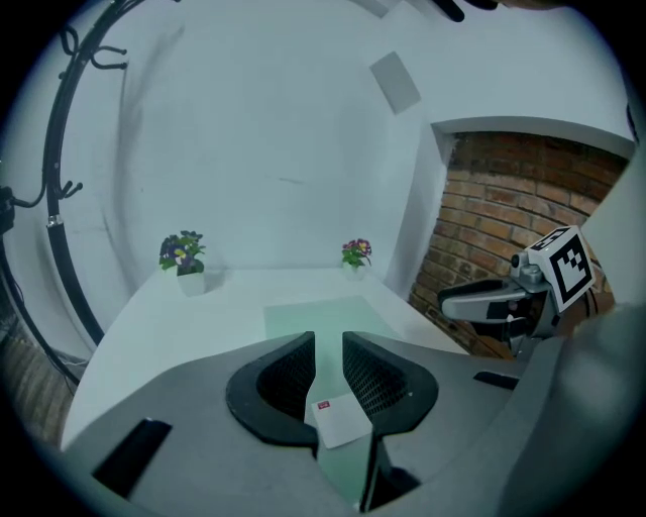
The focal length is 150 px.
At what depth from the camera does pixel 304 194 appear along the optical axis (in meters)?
0.486

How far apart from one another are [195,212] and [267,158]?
27.3 centimetres

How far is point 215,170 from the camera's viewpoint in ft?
1.143

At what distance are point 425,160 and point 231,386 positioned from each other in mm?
702

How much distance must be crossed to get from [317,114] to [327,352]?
0.647m

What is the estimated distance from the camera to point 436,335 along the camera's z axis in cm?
33.6

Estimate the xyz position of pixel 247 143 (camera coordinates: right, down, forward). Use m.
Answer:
(-0.229, -0.329, 0.357)

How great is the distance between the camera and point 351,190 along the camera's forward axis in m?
0.548

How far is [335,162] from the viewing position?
483mm

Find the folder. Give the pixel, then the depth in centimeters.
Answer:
[324,315], 31.0 centimeters

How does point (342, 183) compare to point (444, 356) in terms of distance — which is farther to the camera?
point (342, 183)

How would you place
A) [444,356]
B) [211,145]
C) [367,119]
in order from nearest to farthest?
[444,356] → [211,145] → [367,119]

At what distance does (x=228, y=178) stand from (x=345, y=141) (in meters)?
0.408

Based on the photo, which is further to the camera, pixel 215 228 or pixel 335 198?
pixel 335 198

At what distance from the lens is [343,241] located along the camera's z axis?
0.613 metres

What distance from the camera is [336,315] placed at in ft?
1.040

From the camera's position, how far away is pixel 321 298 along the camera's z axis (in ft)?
1.406

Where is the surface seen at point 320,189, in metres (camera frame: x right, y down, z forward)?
(-0.020, -0.233, 0.502)
